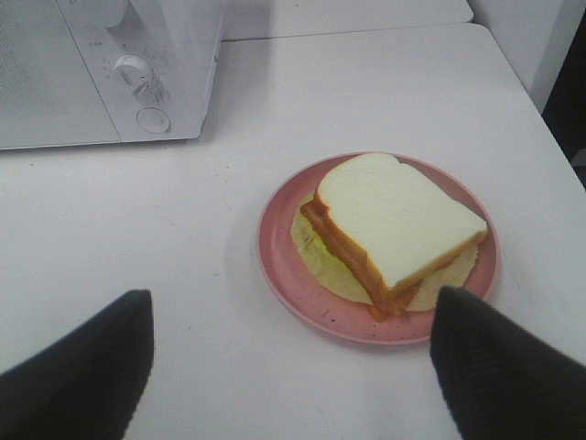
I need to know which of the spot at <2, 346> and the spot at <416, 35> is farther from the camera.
The spot at <416, 35>
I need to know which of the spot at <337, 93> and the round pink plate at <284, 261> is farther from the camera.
The spot at <337, 93>
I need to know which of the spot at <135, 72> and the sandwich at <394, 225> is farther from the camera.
The spot at <135, 72>
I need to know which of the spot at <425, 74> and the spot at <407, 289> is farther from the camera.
The spot at <425, 74>
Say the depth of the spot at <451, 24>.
About 69.2 cm
